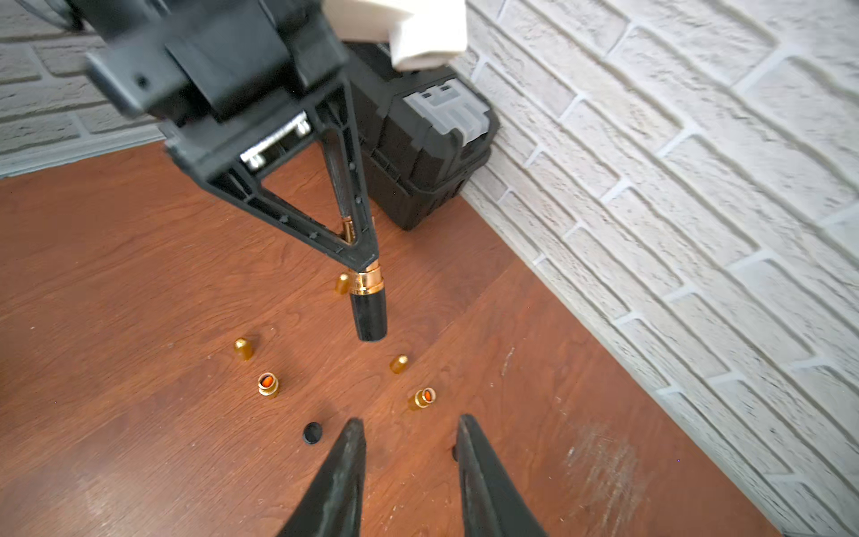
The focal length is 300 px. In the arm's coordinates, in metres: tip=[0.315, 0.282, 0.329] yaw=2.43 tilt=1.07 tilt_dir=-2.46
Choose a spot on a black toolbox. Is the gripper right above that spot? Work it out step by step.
Black toolbox: at (427, 124)
Spot straight below the gripper: (329, 464)
Error right in the picture ~ 0.056 m
Error up in the picture ~ 0.369 m
Picture right, in the arm's axes = (cos(yaw), sin(yaw)) = (cos(2.43), sin(2.43)) = (-0.757, 0.653)
Picture up, in the arm's axes = (-sin(yaw), cos(yaw)) = (-0.653, -0.757)
Move = error right * picture right + error up * picture up = 0.056 * (-0.757, 0.653) + 0.369 * (-0.653, -0.757) = (-0.283, -0.243) m
Goal = tip + move = (0.315, 0.282) + (-0.283, -0.243) = (0.032, 0.039) m
Length of the move = sqrt((-0.283)**2 + (-0.243)**2) = 0.373 m
Lined up (within 0.02 m)? 0.373 >= 0.02, so no
